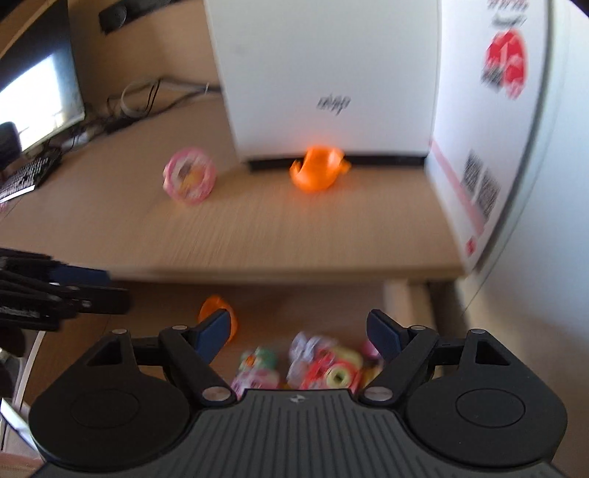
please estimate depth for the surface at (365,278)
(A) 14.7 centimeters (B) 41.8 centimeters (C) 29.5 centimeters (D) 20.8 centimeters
D
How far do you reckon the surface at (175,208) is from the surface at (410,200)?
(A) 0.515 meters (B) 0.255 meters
B
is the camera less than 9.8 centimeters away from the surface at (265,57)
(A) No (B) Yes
A
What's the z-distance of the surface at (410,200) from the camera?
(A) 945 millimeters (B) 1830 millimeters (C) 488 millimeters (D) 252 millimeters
D
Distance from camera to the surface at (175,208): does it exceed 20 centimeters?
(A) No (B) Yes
B
